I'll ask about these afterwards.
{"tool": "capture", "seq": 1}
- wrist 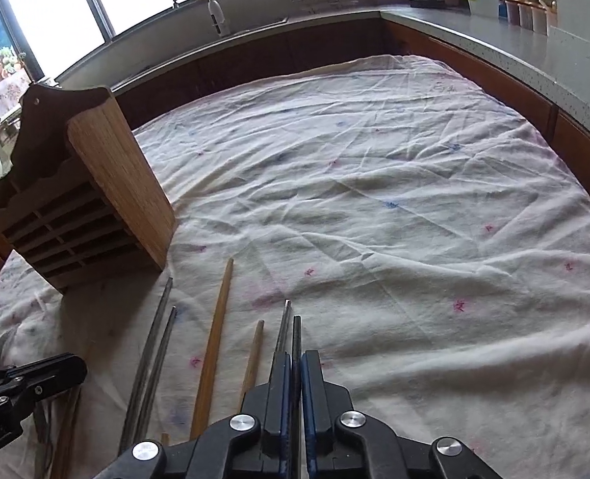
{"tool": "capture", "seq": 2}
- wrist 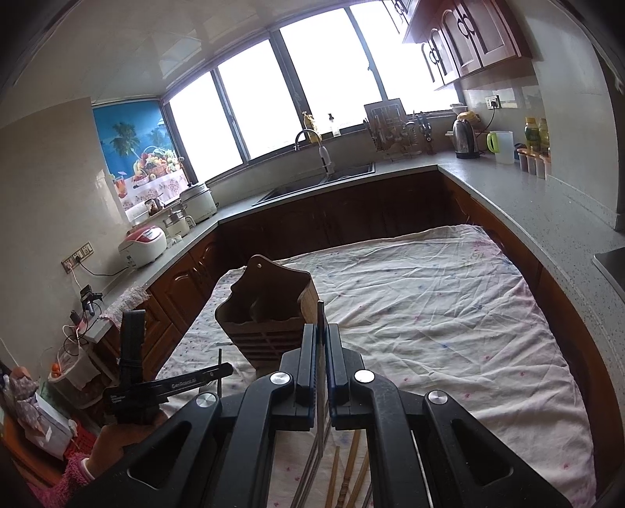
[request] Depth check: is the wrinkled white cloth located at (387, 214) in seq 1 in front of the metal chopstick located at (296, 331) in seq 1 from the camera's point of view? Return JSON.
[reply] {"estimate": false}
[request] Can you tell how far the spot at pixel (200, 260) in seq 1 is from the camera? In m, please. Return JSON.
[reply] {"estimate_m": 0.232}
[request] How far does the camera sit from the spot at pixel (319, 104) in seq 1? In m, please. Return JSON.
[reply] {"estimate_m": 0.387}
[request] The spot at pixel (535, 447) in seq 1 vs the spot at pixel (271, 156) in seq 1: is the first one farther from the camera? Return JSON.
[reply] {"estimate": false}
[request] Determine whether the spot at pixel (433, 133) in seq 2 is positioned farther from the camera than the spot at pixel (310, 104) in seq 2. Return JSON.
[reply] {"estimate": false}
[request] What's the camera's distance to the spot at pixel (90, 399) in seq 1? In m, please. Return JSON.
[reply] {"estimate_m": 0.164}
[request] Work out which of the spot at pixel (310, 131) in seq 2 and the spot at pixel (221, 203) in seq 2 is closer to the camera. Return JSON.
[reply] {"estimate": "spot at pixel (310, 131) in seq 2"}
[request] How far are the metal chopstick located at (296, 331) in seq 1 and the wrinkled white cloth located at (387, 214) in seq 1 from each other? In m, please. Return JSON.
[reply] {"estimate_m": 0.106}
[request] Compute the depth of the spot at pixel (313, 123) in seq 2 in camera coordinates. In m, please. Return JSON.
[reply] {"estimate_m": 1.594}
